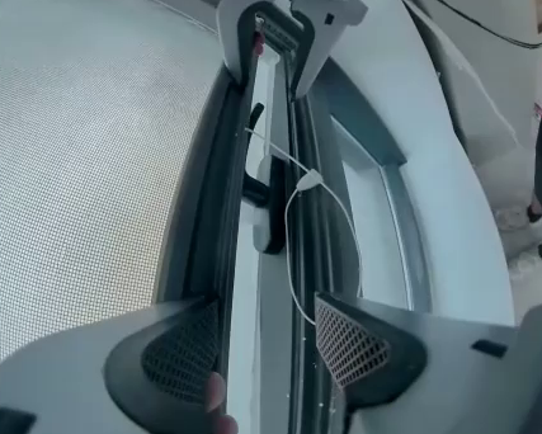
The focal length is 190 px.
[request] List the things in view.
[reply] Dark window frame, mesh screen, handle, cord, gripper jaws, fingertips
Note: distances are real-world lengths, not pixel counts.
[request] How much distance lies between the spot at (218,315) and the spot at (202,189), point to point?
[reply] 2.7 in
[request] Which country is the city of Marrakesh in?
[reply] Marrakesh is in Morocco.
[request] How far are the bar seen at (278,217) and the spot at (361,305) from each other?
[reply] 3.8 in
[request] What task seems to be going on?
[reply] Handling a window or its handle
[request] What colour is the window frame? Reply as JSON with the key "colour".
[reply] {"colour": "dark grey"}
